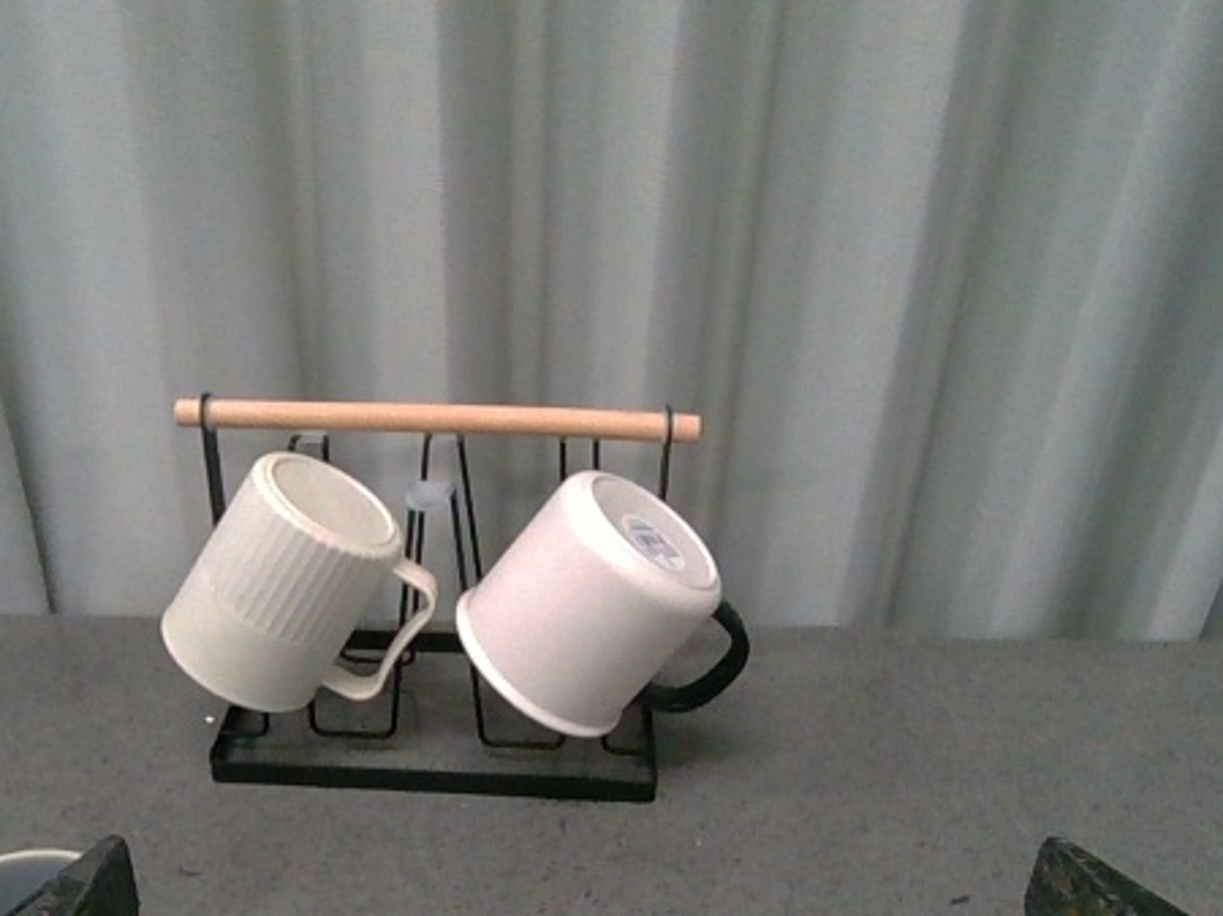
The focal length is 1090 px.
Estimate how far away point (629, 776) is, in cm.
54.7
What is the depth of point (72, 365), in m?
0.63
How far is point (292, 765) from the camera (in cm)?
55.0
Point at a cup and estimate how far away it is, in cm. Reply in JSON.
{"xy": [303, 547], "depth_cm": 46.0}
